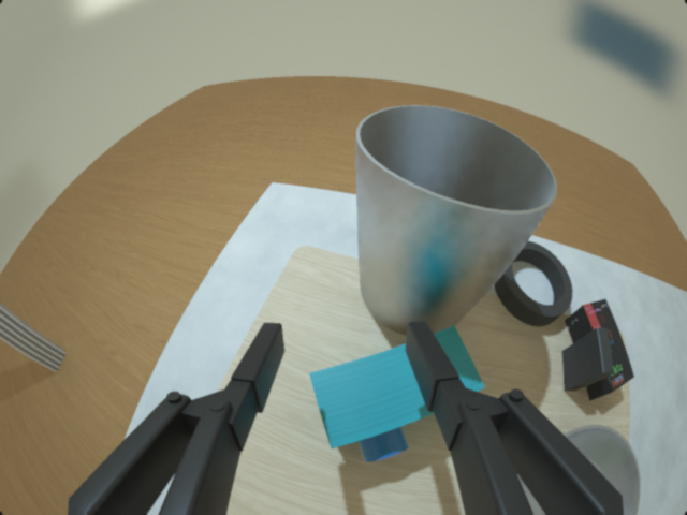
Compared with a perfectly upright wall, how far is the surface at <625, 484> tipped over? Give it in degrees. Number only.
47

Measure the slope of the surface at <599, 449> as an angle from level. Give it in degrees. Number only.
39

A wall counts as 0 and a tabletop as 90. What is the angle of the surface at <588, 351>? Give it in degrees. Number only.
0

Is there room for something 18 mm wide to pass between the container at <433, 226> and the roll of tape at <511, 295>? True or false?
true

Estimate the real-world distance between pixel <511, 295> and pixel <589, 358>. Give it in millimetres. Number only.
108

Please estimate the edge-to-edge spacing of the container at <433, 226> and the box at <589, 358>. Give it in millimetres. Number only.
122

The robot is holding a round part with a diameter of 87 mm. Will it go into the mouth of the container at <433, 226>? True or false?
true

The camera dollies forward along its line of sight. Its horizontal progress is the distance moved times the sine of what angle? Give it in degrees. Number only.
38

